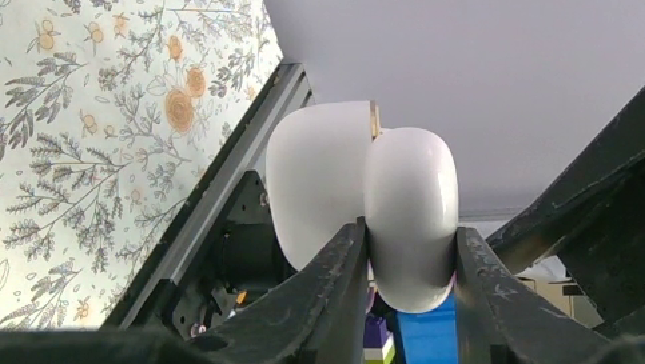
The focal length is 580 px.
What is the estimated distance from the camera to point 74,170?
423 mm

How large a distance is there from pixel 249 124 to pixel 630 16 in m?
0.468

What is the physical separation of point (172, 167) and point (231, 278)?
0.115 m

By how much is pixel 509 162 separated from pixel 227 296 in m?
0.460

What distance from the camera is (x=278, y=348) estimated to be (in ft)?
0.241

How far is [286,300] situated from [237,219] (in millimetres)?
498

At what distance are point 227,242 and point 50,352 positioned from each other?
0.526 meters

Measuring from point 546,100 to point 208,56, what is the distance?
0.437 m

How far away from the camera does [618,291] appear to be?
20.6 cm

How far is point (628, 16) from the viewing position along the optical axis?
63.4 cm

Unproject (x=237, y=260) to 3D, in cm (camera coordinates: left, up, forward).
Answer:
(7.5, -7.2, 54.7)

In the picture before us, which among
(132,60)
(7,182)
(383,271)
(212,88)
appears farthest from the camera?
(212,88)

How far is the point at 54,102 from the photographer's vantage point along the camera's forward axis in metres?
0.411

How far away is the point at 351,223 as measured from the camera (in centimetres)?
14.3

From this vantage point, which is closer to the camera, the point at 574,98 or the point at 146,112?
the point at 146,112

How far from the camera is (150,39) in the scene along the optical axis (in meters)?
0.506

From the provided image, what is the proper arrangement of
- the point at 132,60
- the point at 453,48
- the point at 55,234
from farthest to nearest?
1. the point at 453,48
2. the point at 132,60
3. the point at 55,234

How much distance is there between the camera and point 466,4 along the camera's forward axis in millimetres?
678

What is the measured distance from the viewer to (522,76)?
72.0cm

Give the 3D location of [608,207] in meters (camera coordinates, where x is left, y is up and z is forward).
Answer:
(-0.109, -0.010, 0.205)

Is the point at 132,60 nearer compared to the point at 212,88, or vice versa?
the point at 132,60

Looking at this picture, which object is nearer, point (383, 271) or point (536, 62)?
point (383, 271)

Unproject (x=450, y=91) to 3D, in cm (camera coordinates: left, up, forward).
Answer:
(-17.5, 12.3, 76.1)
